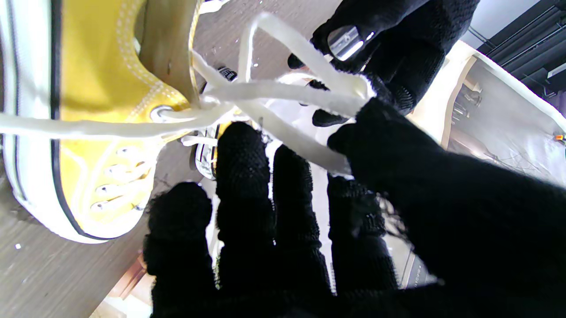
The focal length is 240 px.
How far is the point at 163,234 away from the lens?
0.093 metres

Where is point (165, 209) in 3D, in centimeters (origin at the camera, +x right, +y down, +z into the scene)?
(-4.5, 1.8, 9.4)

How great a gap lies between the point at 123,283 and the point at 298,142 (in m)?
0.510

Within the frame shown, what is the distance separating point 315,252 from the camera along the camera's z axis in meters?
0.120

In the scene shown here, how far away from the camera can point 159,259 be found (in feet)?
0.302

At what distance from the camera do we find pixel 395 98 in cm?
16.9

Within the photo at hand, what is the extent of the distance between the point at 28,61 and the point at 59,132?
30 millimetres

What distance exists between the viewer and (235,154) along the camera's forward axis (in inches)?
3.97

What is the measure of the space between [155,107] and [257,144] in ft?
0.217

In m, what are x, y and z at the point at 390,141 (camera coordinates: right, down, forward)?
(0.031, -0.006, 0.068)

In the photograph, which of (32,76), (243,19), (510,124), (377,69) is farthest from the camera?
(510,124)

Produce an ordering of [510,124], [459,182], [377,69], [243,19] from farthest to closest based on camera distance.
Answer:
[510,124]
[243,19]
[377,69]
[459,182]

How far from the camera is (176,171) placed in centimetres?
37.6

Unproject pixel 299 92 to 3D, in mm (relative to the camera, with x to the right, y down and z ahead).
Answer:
(8, -30, 102)

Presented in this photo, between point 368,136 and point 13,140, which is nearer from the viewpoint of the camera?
point 368,136

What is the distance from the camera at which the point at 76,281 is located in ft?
1.003

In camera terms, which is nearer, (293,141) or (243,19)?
(293,141)

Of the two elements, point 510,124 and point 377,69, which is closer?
point 377,69

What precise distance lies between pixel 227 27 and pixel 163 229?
9.65 inches

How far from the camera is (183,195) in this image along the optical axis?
9.6 cm

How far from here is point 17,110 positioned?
0.359 feet

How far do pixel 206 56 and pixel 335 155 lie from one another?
0.722 feet

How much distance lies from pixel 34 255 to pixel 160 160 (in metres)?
0.144
